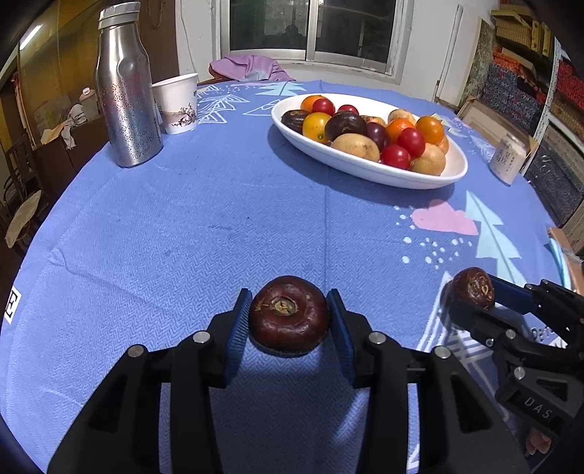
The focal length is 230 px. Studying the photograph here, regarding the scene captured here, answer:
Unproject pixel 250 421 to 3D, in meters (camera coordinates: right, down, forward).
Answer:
(-0.019, 0.089, 0.082)

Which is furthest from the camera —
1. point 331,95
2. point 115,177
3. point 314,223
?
point 331,95

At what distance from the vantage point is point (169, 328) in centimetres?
11.0

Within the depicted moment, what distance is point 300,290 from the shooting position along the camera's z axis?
4.35 inches

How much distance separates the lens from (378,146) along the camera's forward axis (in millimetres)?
201

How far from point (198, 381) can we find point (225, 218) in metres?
0.129

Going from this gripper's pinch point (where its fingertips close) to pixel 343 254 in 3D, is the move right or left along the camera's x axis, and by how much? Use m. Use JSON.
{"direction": "right", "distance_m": 0.038}

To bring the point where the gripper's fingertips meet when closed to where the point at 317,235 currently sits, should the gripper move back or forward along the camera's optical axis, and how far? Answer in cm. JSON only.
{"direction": "forward", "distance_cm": 3.0}

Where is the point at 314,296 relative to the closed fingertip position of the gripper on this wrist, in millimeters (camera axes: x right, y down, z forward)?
(13, -6, -21)

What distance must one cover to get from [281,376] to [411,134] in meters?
0.232

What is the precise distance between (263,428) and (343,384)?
0.047 metres

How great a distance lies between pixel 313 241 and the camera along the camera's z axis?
0.157 metres

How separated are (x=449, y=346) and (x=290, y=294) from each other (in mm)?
114

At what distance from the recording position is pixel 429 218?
18.0cm

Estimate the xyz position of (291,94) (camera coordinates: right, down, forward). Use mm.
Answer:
(7, -293, 384)

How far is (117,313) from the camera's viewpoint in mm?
109

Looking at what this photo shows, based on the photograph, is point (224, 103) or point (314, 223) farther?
point (224, 103)

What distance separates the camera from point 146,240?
149mm

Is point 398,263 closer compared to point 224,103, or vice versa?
point 398,263

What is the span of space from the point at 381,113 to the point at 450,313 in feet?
1.077

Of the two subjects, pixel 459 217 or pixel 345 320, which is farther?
pixel 459 217

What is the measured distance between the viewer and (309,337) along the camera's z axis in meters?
0.098

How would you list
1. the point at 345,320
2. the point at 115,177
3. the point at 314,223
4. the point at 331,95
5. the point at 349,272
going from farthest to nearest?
the point at 331,95 > the point at 115,177 > the point at 314,223 > the point at 349,272 > the point at 345,320

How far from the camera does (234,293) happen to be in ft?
0.423

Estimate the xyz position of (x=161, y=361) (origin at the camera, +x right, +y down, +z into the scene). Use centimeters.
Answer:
(-4.9, 4.7, 6.7)

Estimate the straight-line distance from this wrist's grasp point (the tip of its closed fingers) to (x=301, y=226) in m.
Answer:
0.058

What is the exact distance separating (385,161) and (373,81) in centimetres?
133.9
